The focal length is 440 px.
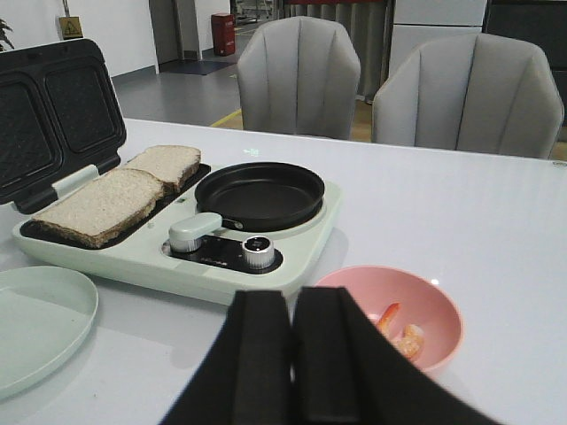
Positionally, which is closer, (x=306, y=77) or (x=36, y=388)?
(x=36, y=388)

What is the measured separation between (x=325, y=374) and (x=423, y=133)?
1306mm

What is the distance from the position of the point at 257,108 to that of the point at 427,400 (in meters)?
1.77

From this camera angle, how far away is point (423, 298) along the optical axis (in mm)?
415

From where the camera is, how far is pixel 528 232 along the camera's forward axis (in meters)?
0.60

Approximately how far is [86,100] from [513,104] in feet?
3.44

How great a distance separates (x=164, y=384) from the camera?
38.4 cm

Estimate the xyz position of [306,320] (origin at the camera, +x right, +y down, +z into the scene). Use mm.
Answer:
(6, 26, 95)

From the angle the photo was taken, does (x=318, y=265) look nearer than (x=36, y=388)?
No

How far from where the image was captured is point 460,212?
0.65 m

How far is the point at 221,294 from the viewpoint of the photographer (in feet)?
1.40

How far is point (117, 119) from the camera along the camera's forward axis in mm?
676

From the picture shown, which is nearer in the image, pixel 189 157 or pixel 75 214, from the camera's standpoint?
pixel 75 214

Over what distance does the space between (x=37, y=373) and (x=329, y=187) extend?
1.266 feet

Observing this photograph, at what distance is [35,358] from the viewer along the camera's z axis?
1.339ft

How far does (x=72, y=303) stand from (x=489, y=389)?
416 millimetres

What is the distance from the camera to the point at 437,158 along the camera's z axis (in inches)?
32.82

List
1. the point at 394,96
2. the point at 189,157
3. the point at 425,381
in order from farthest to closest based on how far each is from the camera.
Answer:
the point at 394,96 > the point at 189,157 > the point at 425,381

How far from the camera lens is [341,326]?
9.3 cm

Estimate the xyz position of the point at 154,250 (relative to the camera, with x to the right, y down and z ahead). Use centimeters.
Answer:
(-13.4, 5.1, 46.3)

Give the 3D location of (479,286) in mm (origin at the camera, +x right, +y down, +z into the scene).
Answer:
(225, 95, 498)

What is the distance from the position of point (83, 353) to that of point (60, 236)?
145 millimetres

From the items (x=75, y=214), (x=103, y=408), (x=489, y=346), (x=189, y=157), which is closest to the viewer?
(x=103, y=408)
